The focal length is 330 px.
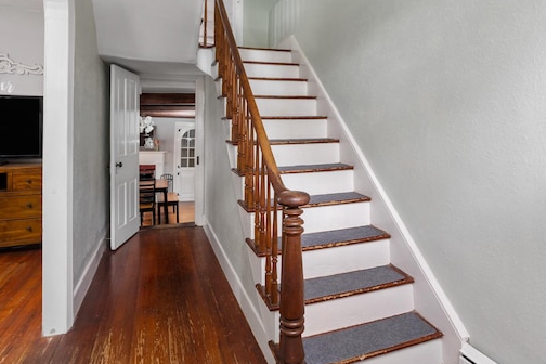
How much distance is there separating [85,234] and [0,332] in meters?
0.81

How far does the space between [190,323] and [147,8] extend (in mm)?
2740

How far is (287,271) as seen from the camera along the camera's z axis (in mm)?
1458

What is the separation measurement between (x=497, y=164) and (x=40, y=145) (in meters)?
4.57

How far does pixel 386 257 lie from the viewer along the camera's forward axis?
2170mm

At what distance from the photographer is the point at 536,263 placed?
4.29 ft

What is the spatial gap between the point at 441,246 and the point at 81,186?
8.56 ft

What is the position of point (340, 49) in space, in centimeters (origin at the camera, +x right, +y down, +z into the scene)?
(59, -115, 275)

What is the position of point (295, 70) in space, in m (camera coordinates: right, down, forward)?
(0.25, -1.22, 3.53)

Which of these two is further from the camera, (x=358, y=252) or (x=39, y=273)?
(x=39, y=273)

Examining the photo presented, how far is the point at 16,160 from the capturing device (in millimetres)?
4067

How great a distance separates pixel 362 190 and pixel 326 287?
858 millimetres

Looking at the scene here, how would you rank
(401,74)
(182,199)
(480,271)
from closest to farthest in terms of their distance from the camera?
1. (480,271)
2. (401,74)
3. (182,199)

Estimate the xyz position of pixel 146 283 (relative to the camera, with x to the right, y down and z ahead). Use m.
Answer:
(-1.08, 0.87, 2.94)

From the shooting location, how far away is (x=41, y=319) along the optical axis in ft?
7.73

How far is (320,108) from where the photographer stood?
3.11 m

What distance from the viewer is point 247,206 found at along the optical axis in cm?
213

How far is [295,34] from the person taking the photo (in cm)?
378

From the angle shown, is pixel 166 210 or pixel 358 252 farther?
pixel 166 210

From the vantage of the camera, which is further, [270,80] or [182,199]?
[182,199]

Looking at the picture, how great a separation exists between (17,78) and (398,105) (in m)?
4.34

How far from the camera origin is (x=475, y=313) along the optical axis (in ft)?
5.26

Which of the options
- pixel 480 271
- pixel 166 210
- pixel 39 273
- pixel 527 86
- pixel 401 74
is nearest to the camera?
pixel 527 86
